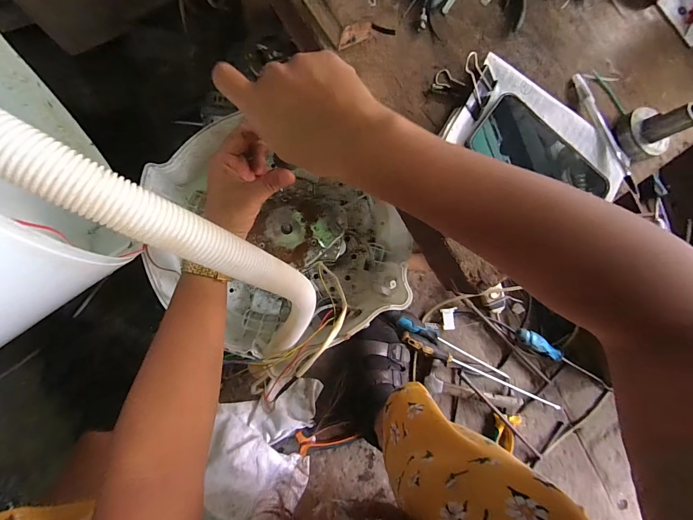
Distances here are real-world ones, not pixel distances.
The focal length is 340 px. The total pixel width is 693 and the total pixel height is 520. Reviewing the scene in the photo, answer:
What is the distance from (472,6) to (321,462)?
75.0 cm

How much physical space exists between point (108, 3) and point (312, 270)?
520 mm

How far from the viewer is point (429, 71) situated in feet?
1.207

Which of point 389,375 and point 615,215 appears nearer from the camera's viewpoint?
point 615,215

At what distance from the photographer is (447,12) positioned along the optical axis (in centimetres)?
37.0

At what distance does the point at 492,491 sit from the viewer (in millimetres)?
233

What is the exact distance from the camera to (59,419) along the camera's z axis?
0.580 meters

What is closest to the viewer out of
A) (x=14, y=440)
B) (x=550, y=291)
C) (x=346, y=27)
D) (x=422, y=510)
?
(x=550, y=291)

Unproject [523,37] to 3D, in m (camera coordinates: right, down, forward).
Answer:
(0.201, -0.253, 0.384)

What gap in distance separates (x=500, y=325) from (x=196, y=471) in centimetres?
62.0

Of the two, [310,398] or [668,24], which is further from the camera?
[310,398]

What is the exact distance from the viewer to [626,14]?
0.405 m

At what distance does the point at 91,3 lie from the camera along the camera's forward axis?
49.3 centimetres

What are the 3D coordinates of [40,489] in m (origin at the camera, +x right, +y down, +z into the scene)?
(-0.524, 0.393, 0.576)

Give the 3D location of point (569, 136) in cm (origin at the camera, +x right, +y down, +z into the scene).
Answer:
(24.9, -13.7, 37.6)

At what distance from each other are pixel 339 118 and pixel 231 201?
0.160 meters

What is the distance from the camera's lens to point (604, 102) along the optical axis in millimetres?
396

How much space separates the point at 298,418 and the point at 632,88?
70.4cm

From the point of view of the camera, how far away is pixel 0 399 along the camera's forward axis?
1.893ft

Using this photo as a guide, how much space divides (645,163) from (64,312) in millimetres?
893

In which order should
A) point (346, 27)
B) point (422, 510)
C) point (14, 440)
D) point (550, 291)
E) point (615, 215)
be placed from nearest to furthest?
point (615, 215) < point (550, 291) < point (422, 510) < point (346, 27) < point (14, 440)

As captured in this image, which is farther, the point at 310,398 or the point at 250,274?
the point at 310,398

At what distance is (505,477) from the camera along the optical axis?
243 millimetres
